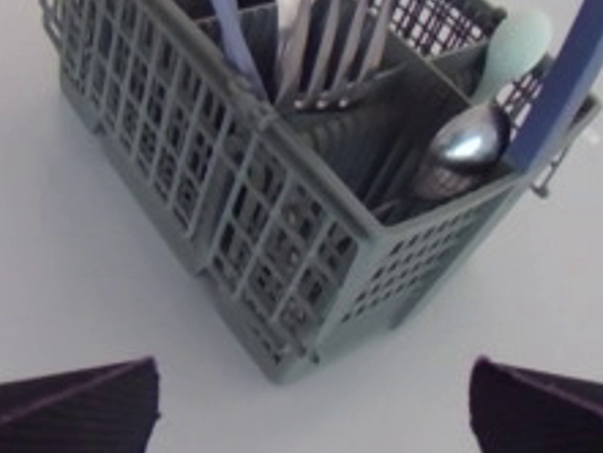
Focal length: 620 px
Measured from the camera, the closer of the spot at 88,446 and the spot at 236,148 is the spot at 88,446.
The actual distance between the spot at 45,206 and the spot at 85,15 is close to 92 millimeters.
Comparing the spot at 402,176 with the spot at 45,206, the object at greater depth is the spot at 45,206.
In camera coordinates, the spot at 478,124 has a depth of 197 millimeters.
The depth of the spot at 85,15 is 247 millimeters.
